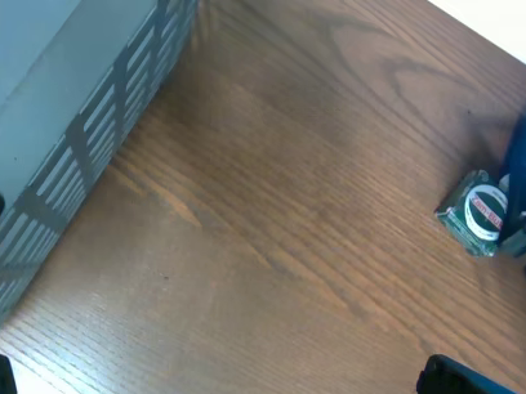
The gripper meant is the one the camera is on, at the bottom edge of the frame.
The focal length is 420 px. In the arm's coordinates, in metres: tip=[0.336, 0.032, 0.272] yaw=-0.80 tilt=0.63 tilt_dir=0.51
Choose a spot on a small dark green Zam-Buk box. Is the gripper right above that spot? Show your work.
Small dark green Zam-Buk box: at (472, 210)
Going straight down, the gripper lands at: (150, 317)
Gap right in the picture ≈ 0.309 m
Gap up in the picture ≈ 0.106 m
Picture right, in the arm's axes = (cos(yaw), sin(yaw)) = (cos(-0.80), sin(-0.80)) = (0.697, -0.717)
Picture up, in the arm's axes = (-sin(yaw), cos(yaw)) = (0.717, 0.697)
Move = gap right · picture right + gap up · picture up = 0.309 · (0.697, -0.717) + 0.106 · (0.717, 0.697) = (0.291, -0.148) m
New position = tip + move = (0.336, 0.032) + (0.291, -0.148) = (0.627, -0.116) m
Distance to move = √(0.291² + (-0.148)²) = 0.326 m
Lined up (within 0.02 m)? 0.326 ≥ 0.02, so no
